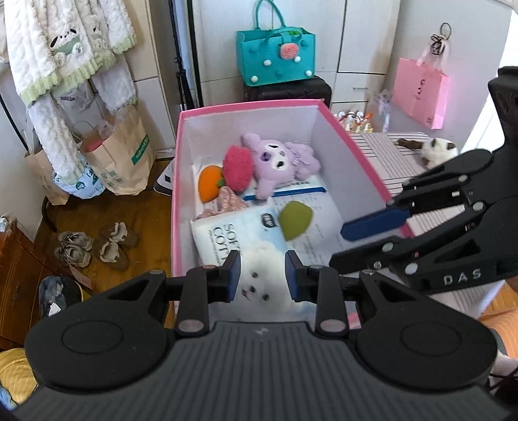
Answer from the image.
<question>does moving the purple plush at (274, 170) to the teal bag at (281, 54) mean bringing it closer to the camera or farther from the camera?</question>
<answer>farther</answer>
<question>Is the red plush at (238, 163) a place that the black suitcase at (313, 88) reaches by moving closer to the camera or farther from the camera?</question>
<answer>closer</answer>
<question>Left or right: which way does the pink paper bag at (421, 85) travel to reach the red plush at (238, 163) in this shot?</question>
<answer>left</answer>
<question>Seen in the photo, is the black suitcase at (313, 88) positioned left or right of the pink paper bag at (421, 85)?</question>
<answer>left</answer>
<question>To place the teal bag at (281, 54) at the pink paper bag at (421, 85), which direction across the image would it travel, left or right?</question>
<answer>right</answer>
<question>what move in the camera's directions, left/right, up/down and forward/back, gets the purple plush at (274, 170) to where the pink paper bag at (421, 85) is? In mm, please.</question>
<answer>709 millimeters right, 478 millimeters up, 505 millimeters forward</answer>
